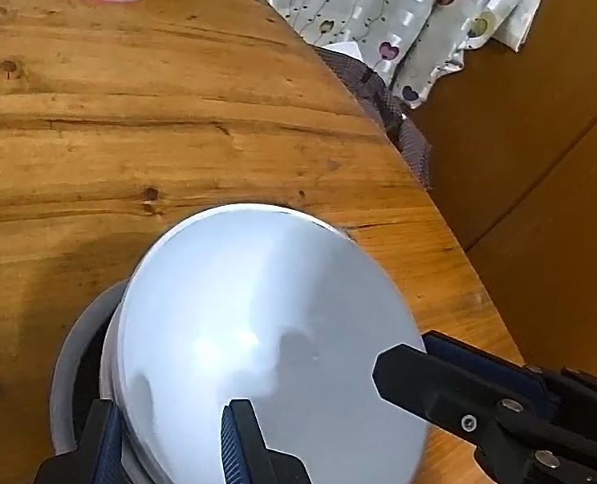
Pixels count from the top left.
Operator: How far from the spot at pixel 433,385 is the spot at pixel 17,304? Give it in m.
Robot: About 0.168m.
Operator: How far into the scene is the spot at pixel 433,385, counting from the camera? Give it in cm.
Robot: It's 14.3cm away.
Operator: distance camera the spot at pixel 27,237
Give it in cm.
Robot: Depth: 20.6cm.
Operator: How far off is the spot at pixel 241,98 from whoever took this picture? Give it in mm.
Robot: The depth is 375mm.
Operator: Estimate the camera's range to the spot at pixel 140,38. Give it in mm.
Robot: Maybe 367mm.
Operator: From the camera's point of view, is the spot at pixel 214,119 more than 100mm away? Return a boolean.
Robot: True
